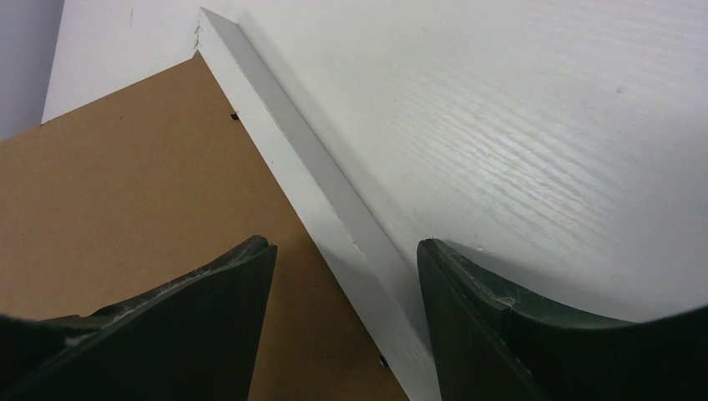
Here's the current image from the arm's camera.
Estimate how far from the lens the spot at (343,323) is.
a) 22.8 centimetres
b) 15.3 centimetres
b
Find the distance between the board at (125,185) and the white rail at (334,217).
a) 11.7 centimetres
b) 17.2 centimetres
a
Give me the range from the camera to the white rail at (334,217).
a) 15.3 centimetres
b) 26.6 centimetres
a
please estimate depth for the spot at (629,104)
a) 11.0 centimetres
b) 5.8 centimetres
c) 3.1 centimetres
a
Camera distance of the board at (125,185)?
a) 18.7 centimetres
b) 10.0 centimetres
a
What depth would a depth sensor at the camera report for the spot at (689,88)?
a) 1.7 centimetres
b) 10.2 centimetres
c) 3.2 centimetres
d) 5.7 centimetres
b
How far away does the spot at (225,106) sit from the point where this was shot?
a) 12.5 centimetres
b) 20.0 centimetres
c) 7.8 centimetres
b
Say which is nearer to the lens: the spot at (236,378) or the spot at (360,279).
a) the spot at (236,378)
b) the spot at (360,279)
a
